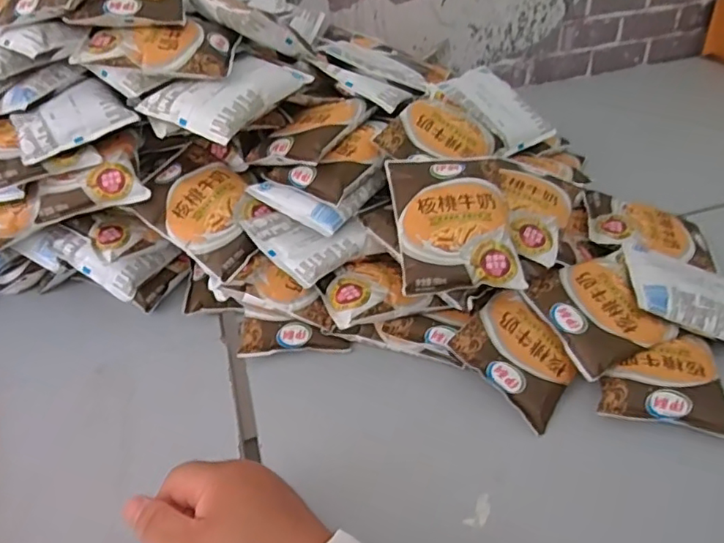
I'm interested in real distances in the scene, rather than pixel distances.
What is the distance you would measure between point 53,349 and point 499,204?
43.2cm

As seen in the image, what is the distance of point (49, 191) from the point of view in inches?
19.60

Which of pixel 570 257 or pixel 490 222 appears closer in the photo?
pixel 490 222

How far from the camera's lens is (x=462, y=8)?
845 mm

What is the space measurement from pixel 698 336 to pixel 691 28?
0.747 metres

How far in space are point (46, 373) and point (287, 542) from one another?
32.1cm

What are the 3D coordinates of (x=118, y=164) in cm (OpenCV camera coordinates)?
(-21.3, -9.4, 50.1)

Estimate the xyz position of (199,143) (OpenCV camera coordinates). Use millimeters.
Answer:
(-158, -125, 559)

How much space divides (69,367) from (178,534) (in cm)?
27.5

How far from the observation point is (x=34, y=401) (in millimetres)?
486

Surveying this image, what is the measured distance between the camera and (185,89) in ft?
1.630

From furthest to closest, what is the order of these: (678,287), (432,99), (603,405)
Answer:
(432,99)
(678,287)
(603,405)

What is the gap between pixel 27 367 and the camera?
52.4 centimetres

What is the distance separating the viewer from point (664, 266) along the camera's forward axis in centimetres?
50.2

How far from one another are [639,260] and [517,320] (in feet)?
0.442

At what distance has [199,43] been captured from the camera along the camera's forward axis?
499 millimetres

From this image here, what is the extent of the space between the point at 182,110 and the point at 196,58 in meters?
0.045

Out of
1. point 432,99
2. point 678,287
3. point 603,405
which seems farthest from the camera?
point 432,99

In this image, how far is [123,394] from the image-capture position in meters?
0.493

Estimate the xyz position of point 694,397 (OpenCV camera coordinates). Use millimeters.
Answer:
(246, 94, 425)

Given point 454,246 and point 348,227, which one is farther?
point 348,227

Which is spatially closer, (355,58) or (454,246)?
(454,246)

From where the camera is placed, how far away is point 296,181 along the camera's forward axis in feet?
1.704
